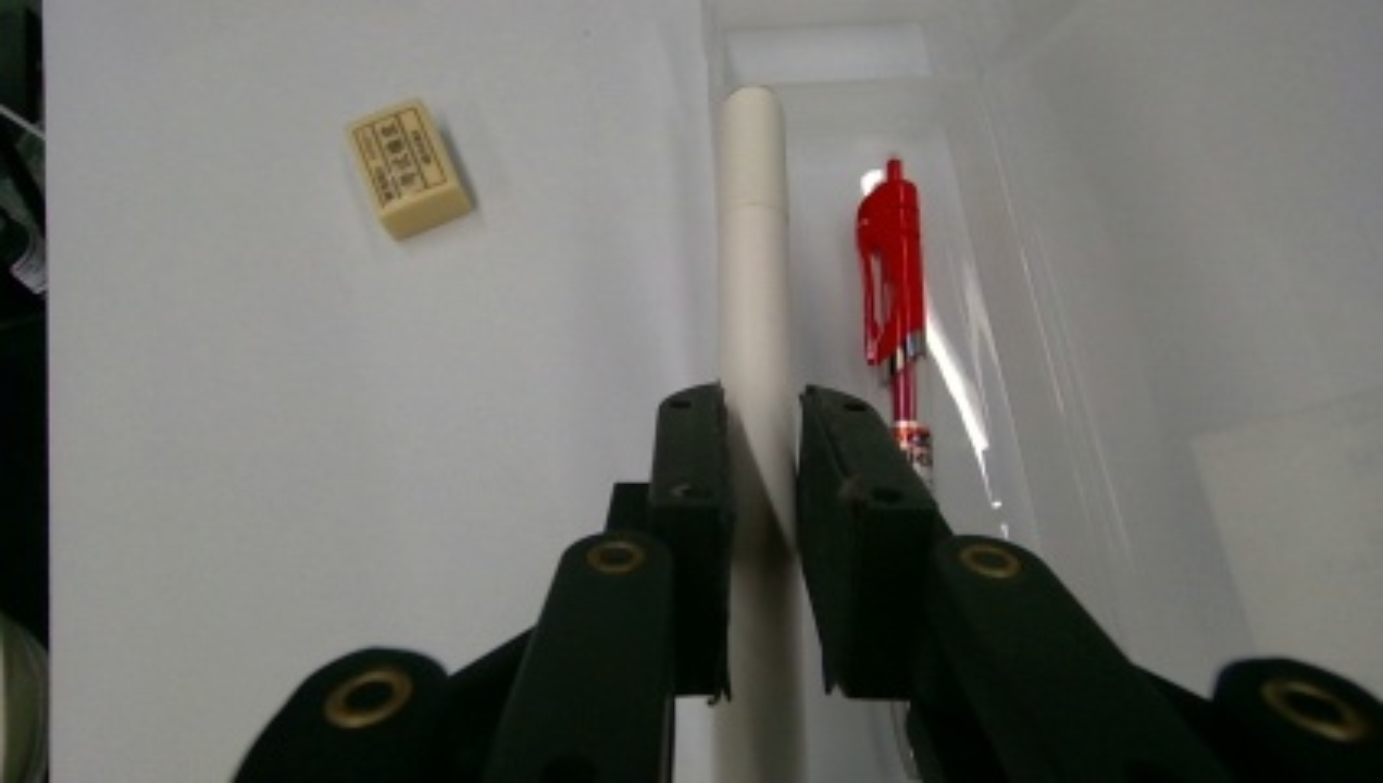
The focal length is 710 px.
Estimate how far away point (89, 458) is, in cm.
17.4
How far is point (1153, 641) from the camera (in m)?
0.16
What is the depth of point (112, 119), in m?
0.21
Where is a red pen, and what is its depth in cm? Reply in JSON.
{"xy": [892, 272], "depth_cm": 17.7}
